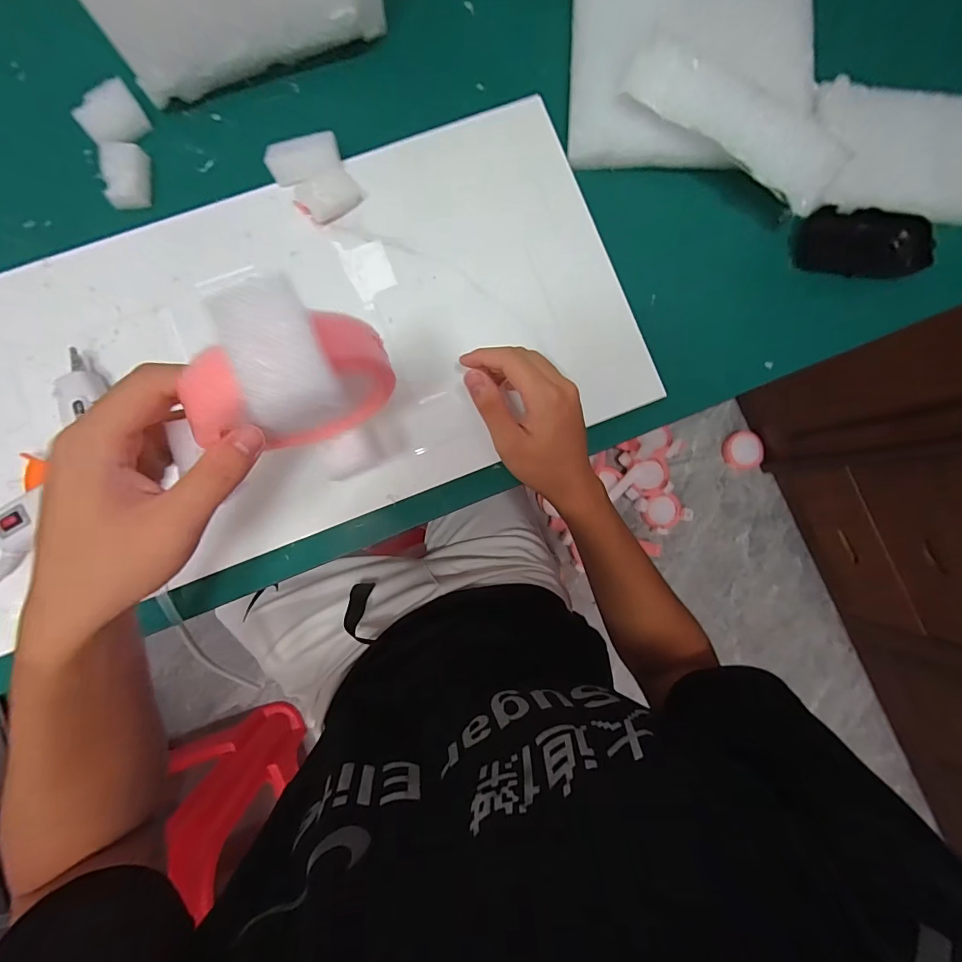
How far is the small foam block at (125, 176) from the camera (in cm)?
37.5
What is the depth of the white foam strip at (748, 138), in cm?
35.8
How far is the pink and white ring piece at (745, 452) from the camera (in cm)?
119.7
